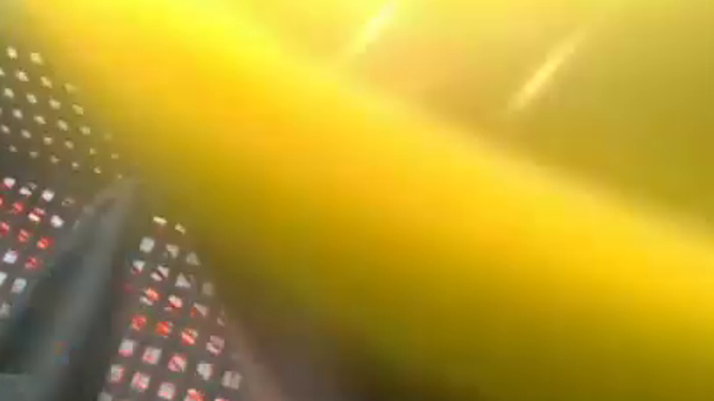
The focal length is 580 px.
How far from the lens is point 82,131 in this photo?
232mm

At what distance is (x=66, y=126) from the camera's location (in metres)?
0.229

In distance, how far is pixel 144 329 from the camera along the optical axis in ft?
0.721

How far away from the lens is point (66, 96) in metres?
0.220
